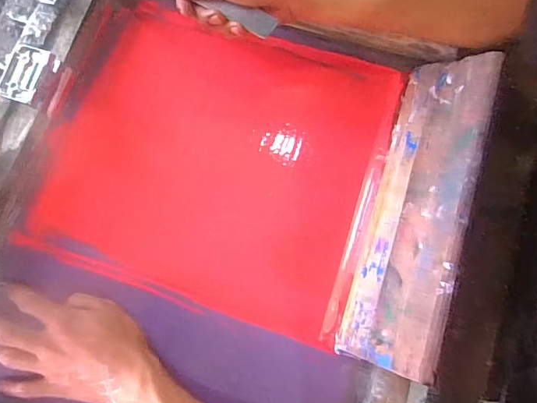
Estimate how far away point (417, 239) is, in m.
0.399
